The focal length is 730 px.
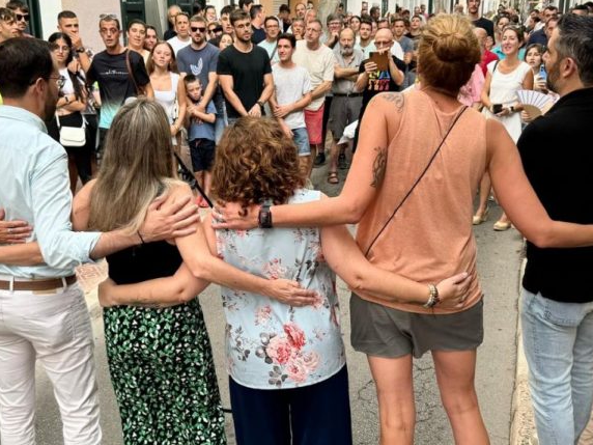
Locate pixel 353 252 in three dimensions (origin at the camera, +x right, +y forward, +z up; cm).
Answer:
(20, 258, -11)

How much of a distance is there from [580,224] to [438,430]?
1.62m

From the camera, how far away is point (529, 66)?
7.44 m

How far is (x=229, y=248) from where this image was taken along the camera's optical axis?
2554 mm

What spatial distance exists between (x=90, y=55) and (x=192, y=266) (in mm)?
8747

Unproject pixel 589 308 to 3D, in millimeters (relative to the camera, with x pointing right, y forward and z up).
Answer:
(1157, 2882, -340)

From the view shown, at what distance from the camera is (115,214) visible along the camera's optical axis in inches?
105

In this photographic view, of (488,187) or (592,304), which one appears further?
(488,187)

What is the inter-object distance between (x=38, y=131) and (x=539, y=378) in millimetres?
2211

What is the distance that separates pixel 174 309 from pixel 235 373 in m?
0.35

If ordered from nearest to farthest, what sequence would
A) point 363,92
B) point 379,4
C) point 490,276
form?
point 490,276
point 363,92
point 379,4

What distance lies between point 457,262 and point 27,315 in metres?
1.62

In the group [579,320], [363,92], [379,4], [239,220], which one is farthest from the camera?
[379,4]

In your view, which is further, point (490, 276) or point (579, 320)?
point (490, 276)

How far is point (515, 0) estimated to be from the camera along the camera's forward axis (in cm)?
7661

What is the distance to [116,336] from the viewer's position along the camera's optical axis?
112 inches

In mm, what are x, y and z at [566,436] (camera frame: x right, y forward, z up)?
(1126, 3032, -891)

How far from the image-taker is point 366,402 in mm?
4191

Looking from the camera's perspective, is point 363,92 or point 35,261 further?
point 363,92

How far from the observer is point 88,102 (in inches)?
317

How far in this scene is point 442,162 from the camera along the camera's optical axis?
254 cm

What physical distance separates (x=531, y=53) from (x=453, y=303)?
20.4 feet

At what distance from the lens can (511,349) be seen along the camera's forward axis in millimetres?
4931
